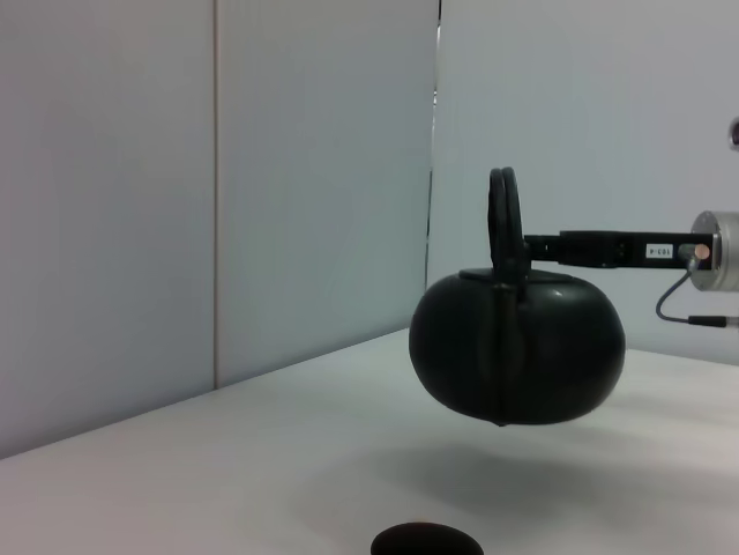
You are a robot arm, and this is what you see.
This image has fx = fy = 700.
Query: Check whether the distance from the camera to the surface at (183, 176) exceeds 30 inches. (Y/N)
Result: N
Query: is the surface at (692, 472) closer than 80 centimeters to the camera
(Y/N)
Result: Y
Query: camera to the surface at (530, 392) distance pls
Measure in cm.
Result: 35.6 centimeters
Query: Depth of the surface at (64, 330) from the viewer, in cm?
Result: 50.5 centimeters
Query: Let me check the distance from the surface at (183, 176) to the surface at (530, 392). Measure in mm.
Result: 349 millimeters
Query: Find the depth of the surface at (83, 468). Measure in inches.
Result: 18.3 inches
